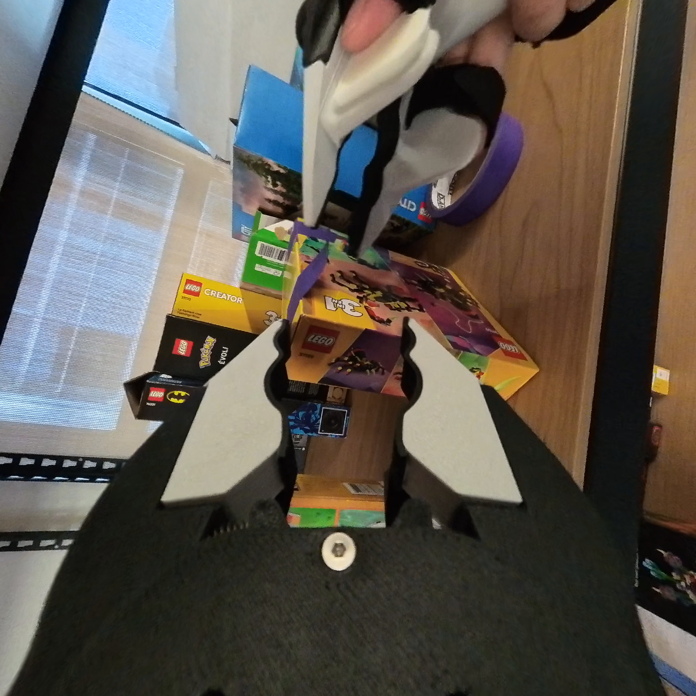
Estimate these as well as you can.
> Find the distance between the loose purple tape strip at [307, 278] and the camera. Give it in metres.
About 0.159 metres from the camera.
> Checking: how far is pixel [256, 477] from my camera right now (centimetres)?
The camera is 6.7 centimetres from pixel [256, 477].
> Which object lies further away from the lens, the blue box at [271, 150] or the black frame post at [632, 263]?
The blue box, I'd say.
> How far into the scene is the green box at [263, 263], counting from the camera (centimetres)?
About 31.8 centimetres from the camera.
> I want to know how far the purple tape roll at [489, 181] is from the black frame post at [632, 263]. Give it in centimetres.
12.6 centimetres or so.
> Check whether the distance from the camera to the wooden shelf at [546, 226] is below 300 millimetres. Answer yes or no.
yes
